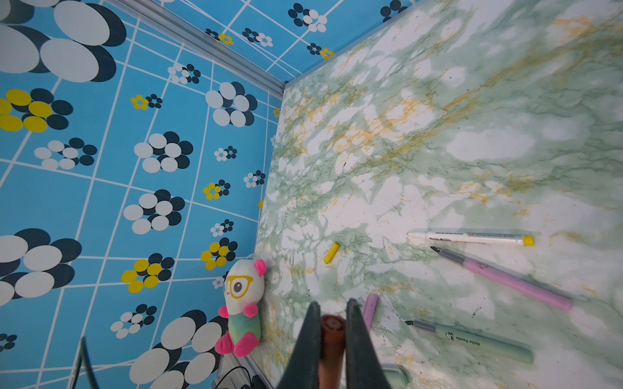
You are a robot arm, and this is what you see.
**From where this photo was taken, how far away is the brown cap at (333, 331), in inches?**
Around 3 inches.

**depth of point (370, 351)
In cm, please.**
Somewhere near 6 centimeters.

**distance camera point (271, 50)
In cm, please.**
It's roughly 59 centimeters from the lens.

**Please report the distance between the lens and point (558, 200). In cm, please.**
Looks like 20 centimeters.

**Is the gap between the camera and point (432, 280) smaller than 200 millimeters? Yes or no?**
no

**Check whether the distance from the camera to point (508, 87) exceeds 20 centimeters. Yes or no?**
yes

